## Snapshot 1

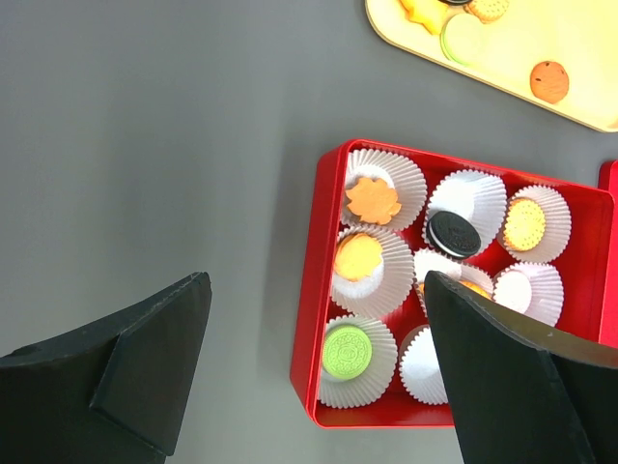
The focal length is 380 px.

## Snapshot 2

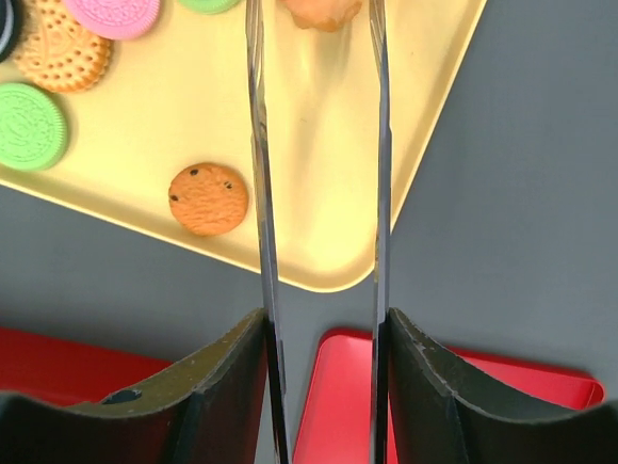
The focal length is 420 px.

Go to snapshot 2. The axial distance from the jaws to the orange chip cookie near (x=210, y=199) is 9.4 centimetres.
